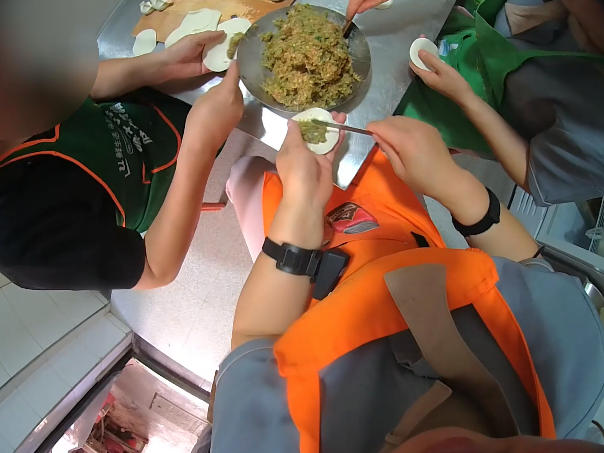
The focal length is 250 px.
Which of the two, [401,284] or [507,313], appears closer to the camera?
[507,313]

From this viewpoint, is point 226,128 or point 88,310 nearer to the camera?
point 226,128

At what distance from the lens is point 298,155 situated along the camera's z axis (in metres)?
0.306

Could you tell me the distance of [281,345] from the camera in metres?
0.230

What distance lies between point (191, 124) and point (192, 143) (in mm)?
28

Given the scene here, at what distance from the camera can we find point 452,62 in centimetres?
40.4

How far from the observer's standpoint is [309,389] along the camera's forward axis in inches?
7.00

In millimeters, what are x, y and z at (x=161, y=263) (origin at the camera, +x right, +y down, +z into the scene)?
(-218, 57, 350)

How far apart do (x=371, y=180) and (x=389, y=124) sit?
24.0cm

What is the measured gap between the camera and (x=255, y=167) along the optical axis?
1.778 ft

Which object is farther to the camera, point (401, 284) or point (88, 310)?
point (88, 310)

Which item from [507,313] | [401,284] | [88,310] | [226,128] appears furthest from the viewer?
[88,310]

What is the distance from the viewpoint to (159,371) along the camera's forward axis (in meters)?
1.296

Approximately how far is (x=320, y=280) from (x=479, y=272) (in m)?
0.195

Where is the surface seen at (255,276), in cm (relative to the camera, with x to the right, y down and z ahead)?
(-6.1, 6.6, 32.6)

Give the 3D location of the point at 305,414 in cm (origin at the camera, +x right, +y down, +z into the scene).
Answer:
(0.5, 14.7, 15.9)

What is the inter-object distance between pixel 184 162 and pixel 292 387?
0.305 meters

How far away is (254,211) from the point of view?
21.13 inches

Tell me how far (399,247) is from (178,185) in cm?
35.1

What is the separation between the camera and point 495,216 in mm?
258

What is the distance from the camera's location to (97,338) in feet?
3.256

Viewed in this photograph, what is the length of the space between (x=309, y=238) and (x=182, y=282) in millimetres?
1058

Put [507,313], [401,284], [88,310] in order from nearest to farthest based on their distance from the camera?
[507,313]
[401,284]
[88,310]
